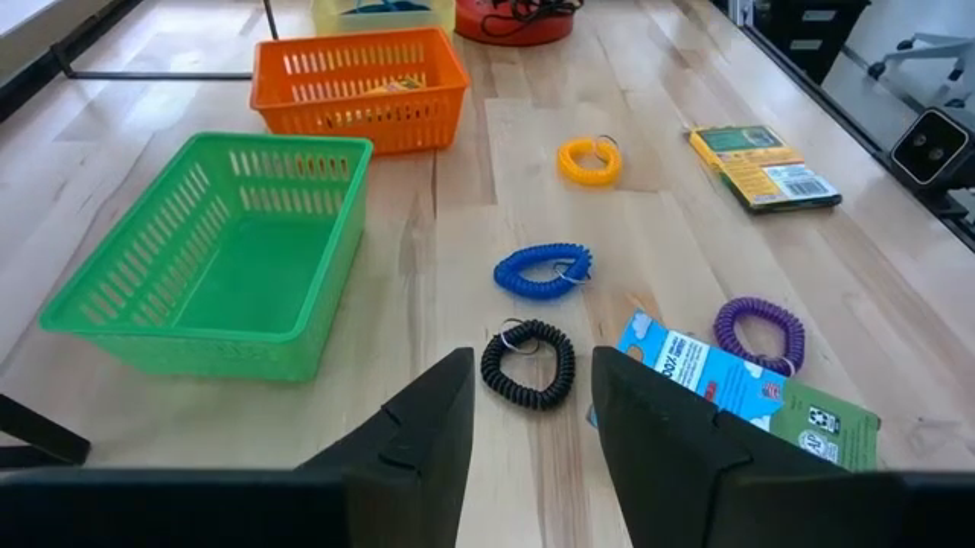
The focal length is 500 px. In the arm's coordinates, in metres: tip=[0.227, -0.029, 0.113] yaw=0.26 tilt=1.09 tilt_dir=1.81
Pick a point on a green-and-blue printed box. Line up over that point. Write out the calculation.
Green-and-blue printed box: pixel (732, 385)
Spot straight below the gripper: (509, 536)
Error right in the picture ≈ 0.103 m
Error up in the picture ≈ 0.056 m
Picture right, in the arm's axes = (cos(yaw), sin(yaw)) = (cos(0.26), sin(0.26)) = (0.966, 0.257)
Picture up, in the arm's axes = (-sin(yaw), cos(yaw)) = (-0.257, 0.966)
Move = error right × picture right + error up × picture up = 0.103 × (0.966, 0.257) + 0.056 × (-0.257, 0.966) = (0.085, 0.081) m
Goal = tip + move = (0.227, -0.029) + (0.085, 0.081) = (0.312, 0.052) m
Length of the move = √(0.085² + 0.081²) = 0.117 m
Already lined up (within 0.02 m)? 0.117 ≥ 0.02, so no
